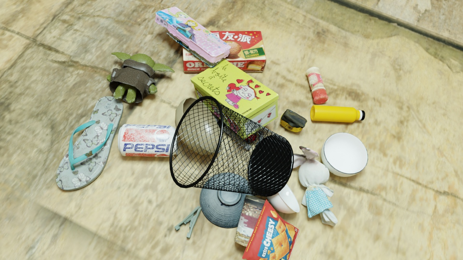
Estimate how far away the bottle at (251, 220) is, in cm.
74.3
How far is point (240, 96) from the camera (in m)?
0.812
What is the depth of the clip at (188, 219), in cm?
76.5
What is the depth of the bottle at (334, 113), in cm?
91.8
